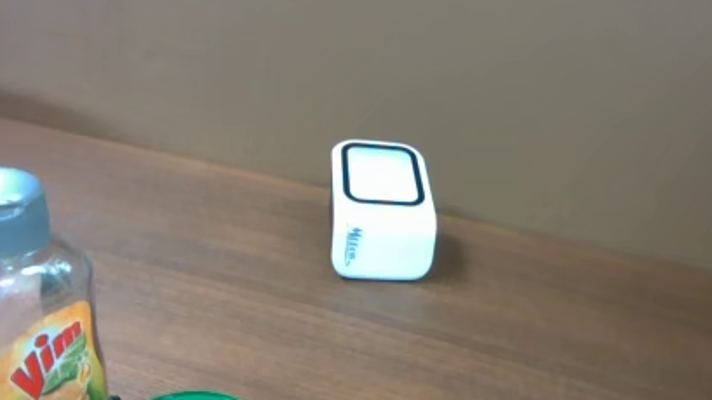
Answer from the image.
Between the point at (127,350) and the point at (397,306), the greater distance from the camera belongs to the point at (397,306).
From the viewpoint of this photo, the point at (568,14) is 52 cm away.
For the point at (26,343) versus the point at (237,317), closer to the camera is the point at (26,343).
